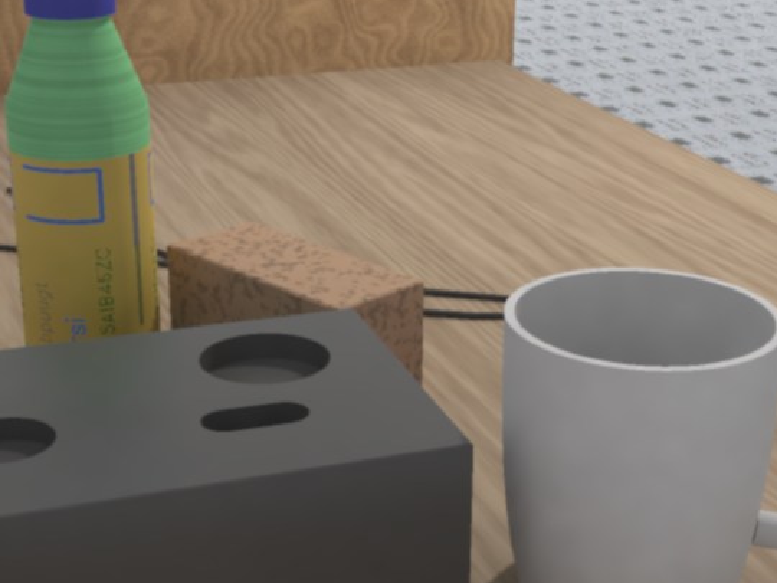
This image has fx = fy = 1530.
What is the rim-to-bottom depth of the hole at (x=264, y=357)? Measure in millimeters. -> 8 mm
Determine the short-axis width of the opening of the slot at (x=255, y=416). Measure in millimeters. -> 14 mm
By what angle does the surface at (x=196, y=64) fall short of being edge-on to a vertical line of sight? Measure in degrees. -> 0°
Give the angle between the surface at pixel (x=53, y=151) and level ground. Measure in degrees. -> 90°
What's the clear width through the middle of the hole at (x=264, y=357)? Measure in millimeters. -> 37 mm
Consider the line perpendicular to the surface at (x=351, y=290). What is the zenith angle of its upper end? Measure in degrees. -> 0°
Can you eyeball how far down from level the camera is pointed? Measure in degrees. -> 21°
